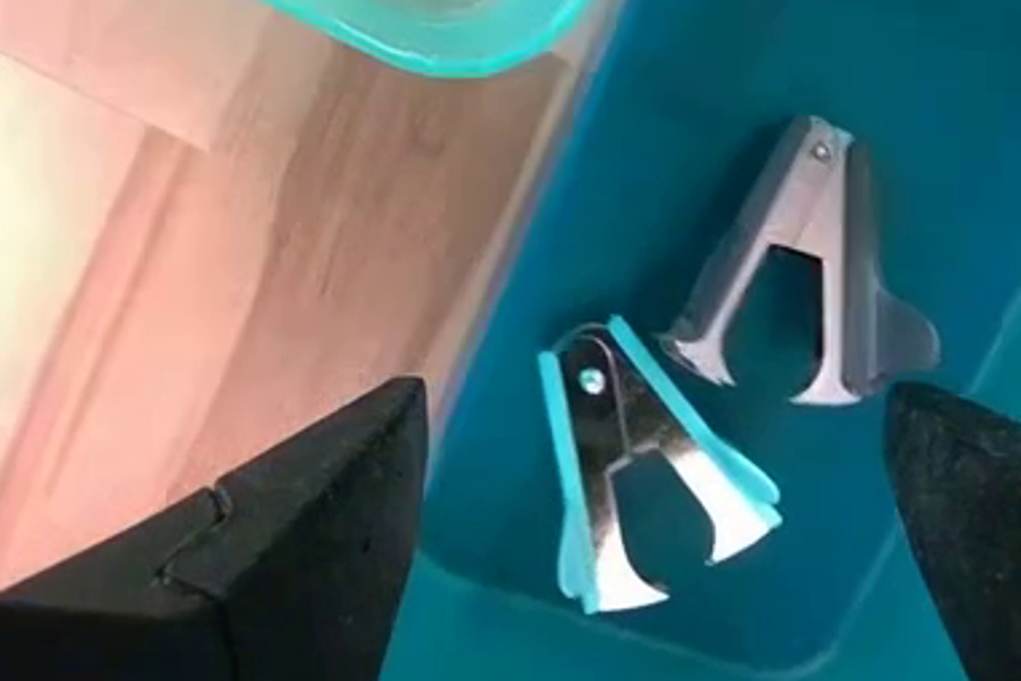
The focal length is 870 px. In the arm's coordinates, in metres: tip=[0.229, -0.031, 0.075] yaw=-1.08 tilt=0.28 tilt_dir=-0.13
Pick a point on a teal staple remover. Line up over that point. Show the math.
Teal staple remover: pixel (596, 427)
Where the gripper would land: (576, 339)
Gap right in the picture ≈ 0.003 m
Gap up in the picture ≈ -0.018 m
Picture right, in the arm's axes = (cos(yaw), sin(yaw)) = (cos(-1.08), sin(-1.08)) = (0.471, -0.882)
Picture up, in the arm's axes = (-sin(yaw), cos(yaw)) = (0.882, 0.471)
Move = gap right · picture right + gap up · picture up = 0.003 · (0.471, -0.882) + (-0.018) · (0.882, 0.471) = (-0.014, -0.011) m
Target = tip + move = (0.229, -0.031) + (-0.014, -0.011) = (0.215, -0.042) m
Distance to move = √((-0.014)² + (-0.011)²) = 0.018 m
Lined up before the move (within 0.02 m)? 0.018 < 0.02, so yes
